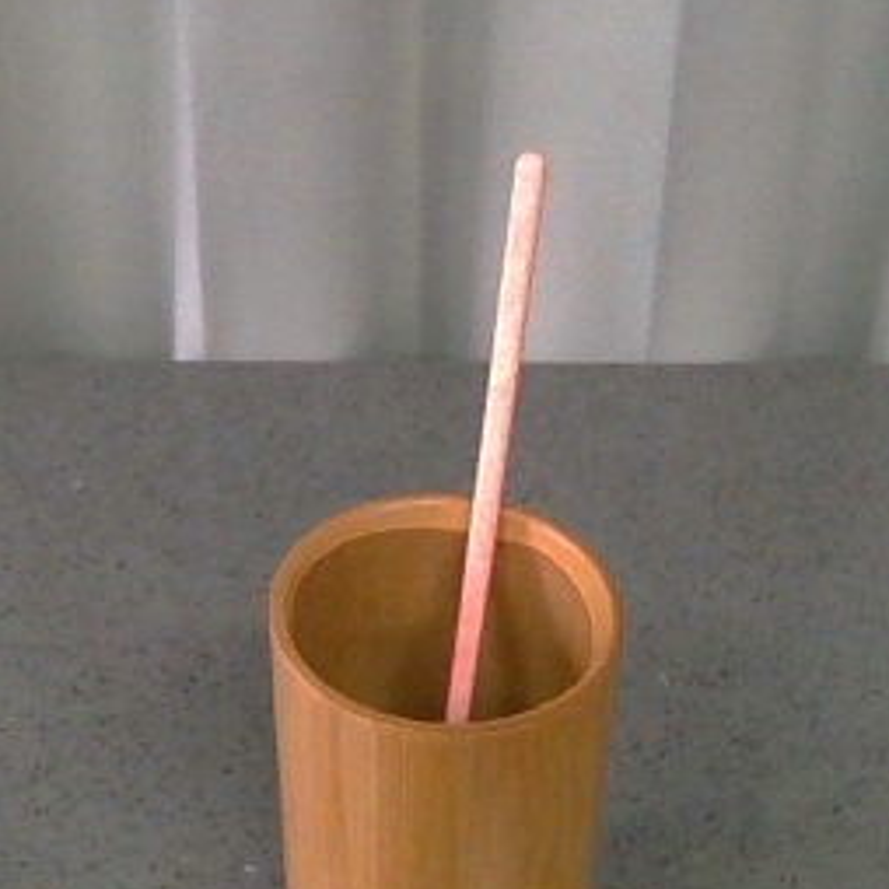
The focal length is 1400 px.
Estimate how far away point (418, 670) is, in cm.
37.9
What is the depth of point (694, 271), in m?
0.645
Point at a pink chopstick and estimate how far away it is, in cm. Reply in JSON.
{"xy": [502, 404], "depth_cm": 35.0}
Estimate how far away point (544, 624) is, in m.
0.354
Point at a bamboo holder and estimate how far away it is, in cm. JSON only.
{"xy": [442, 859], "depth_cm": 31.4}
